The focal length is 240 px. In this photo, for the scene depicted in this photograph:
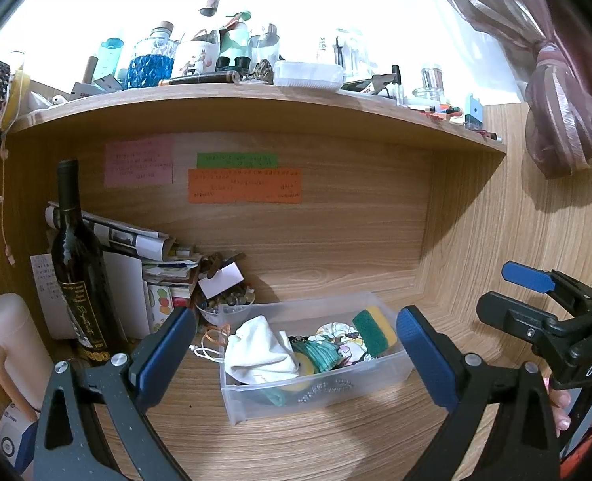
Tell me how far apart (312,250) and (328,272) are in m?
0.06

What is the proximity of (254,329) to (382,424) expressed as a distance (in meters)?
0.20

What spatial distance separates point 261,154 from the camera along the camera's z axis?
41.1 centimetres

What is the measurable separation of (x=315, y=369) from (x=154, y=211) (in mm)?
371

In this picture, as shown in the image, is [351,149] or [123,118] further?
[351,149]

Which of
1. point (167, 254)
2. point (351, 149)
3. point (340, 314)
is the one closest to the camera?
point (167, 254)

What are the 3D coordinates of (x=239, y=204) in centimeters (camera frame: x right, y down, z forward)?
(-10.2, -6.5, 42.8)

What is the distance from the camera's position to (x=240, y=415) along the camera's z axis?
218mm

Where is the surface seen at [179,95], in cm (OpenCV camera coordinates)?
(-10.5, -13.0, 17.3)

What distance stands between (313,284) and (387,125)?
1.136ft

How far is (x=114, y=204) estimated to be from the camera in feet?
1.19

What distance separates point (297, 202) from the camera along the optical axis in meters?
0.45

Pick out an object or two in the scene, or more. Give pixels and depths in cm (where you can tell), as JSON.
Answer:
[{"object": "cluttered shelf", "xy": [257, 98], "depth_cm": 19.4}, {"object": "pink flask", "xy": [12, 347]}, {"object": "clear plastic bin", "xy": [233, 399]}, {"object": "dark wine bottle", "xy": [79, 268]}, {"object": "green-and-yellow sponge", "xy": [374, 326], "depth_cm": 28.6}, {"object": "white cloth", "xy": [257, 355], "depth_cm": 21.5}]

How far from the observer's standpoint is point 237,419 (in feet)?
0.72

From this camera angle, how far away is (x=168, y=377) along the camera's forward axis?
73 millimetres

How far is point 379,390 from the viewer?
0.28 m

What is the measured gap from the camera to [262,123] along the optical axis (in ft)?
1.04

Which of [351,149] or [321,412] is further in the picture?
[351,149]
